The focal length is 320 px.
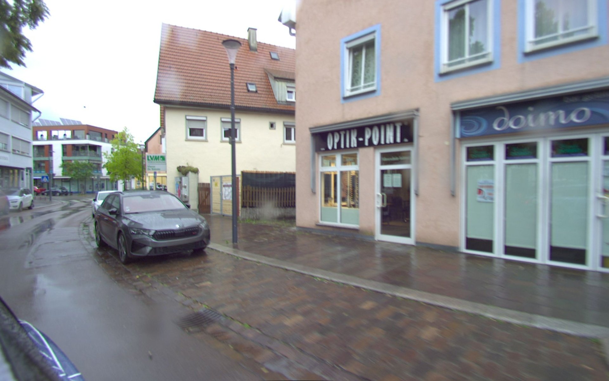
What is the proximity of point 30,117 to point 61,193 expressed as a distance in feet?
90.0

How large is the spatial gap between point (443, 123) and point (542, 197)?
225 centimetres

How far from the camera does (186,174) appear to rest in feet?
54.4

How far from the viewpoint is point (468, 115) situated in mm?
6308

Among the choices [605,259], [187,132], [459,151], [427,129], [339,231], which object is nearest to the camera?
[605,259]

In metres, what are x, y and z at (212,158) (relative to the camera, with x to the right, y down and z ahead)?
(-4.86, -1.68, 17.58)

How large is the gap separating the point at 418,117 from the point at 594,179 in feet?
10.3

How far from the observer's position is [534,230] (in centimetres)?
574

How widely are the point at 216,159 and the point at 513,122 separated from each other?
48.0 feet

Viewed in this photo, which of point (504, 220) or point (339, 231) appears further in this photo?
point (339, 231)

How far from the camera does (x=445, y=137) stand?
664cm

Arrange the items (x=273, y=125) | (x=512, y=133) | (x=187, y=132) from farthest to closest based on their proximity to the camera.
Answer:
(x=273, y=125)
(x=187, y=132)
(x=512, y=133)

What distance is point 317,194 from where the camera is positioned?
30.2 ft

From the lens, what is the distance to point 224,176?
1470 centimetres

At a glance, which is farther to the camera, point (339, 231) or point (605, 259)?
point (339, 231)

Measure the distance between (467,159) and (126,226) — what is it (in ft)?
23.0

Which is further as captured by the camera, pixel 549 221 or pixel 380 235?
pixel 380 235

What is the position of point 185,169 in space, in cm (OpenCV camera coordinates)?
(-593, -101, 1640)

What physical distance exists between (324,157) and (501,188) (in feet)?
14.9

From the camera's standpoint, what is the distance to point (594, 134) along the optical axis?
5.10 metres

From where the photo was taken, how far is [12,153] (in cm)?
2709

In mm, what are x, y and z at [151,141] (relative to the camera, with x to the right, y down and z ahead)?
(-24426, -7656, 52157)

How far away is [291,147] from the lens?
1907 cm
